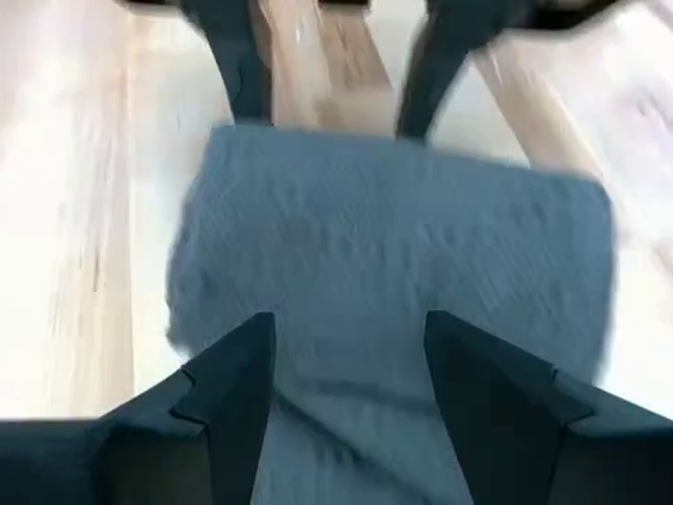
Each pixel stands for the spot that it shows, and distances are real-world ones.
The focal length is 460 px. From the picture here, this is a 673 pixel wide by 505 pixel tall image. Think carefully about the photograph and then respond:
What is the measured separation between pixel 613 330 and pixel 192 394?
6.83 inches

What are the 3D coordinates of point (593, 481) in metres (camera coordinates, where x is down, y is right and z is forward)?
(0.027, 0.031, 0.055)

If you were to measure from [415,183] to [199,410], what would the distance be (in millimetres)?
106

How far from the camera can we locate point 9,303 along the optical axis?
6.86 inches

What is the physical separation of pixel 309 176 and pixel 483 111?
5.22 inches

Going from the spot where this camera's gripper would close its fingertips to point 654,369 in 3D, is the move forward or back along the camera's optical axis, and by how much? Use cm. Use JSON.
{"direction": "forward", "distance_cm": 6.4}

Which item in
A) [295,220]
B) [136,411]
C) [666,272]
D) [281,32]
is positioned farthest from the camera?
[281,32]

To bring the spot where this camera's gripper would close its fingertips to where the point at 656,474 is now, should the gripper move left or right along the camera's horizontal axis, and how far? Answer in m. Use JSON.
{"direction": "right", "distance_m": 0.027}

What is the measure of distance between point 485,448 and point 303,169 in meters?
0.096

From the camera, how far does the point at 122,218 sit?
7.70 inches

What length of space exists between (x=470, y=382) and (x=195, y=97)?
20.7 cm

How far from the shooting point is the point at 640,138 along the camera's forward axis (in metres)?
0.230

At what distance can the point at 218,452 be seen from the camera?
6.0 cm

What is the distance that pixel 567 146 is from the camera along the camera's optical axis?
22.6cm

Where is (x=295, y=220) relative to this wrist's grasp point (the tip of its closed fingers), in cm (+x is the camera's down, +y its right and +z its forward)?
(-3.0, -1.8, 2.9)

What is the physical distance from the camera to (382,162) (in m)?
0.148

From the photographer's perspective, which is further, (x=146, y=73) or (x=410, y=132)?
(x=146, y=73)

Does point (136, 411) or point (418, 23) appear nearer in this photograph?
point (136, 411)

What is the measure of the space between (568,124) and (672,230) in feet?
0.227

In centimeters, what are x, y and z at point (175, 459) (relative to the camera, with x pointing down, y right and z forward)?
(2.1, -1.7, 4.5)

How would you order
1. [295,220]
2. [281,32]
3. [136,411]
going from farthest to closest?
[281,32]
[295,220]
[136,411]

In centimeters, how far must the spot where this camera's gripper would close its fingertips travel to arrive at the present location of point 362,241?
3.7

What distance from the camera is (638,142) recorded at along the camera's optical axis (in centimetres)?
22.9

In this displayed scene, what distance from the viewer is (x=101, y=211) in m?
0.197

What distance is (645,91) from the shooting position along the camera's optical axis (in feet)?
0.807

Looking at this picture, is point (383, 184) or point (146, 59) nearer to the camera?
point (383, 184)

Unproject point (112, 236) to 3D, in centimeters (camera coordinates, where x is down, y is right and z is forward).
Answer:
(-0.7, -9.7, 19.1)
